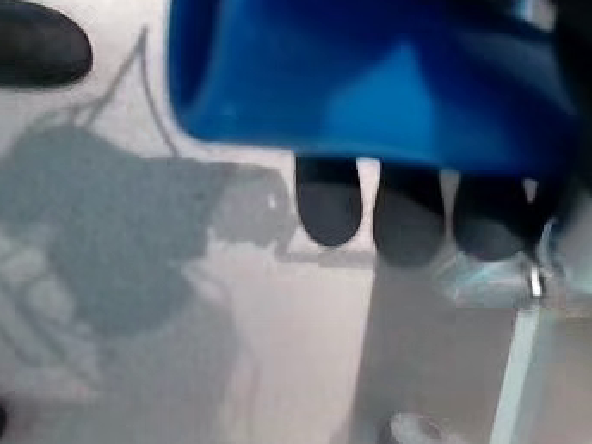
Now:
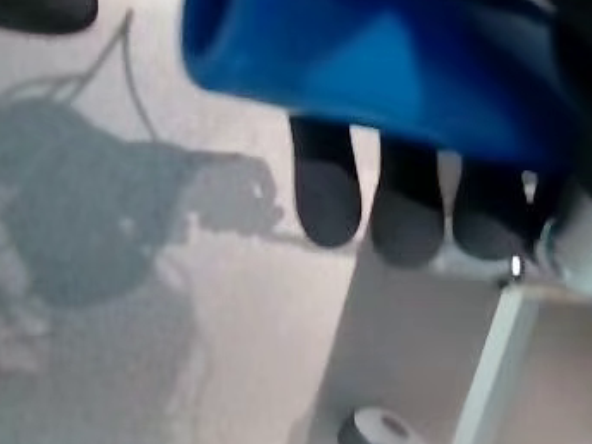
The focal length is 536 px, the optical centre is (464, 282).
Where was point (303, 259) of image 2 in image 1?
[325, 271]
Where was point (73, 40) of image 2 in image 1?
[74, 84]
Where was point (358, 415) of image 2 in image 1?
[394, 422]
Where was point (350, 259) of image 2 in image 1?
[368, 270]
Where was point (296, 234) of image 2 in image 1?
[314, 245]
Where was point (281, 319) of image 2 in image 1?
[306, 334]
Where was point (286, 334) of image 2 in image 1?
[313, 348]
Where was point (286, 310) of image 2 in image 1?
[310, 325]
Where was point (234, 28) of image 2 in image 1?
on the gripper
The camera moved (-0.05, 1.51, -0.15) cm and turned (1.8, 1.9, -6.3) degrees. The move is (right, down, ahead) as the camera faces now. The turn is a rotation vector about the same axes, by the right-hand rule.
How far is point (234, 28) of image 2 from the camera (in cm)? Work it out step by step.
Same point in image 1: it moves with the camera, so can't triangulate
Depth ≈ 7.0 cm
